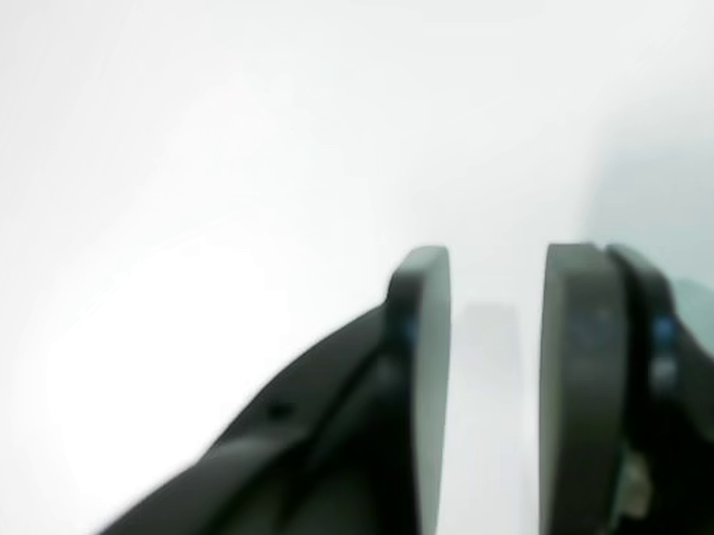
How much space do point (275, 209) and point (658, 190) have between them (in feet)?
0.262

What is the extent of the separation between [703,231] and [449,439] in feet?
0.228

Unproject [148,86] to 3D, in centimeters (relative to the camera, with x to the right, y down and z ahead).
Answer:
(-4.1, -3.7, 17.6)

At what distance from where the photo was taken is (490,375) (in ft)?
0.527

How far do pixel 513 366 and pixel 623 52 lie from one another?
0.068m

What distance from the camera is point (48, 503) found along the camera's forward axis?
0.618 feet

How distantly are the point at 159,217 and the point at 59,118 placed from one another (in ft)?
0.096

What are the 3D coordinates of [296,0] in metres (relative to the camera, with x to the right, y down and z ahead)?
(-0.011, -0.054, 0.167)

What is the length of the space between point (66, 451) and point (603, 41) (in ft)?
0.481

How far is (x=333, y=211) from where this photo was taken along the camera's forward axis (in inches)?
6.58

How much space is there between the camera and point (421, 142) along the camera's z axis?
0.529ft

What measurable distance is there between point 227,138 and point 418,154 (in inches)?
1.60

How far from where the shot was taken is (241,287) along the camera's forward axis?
17.3cm

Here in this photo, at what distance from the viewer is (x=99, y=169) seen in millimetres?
180

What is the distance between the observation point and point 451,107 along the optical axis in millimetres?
159

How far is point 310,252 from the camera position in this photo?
0.554 feet

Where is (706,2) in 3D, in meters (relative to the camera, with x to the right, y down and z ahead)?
(0.069, -0.053, 0.144)

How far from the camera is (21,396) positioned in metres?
0.188
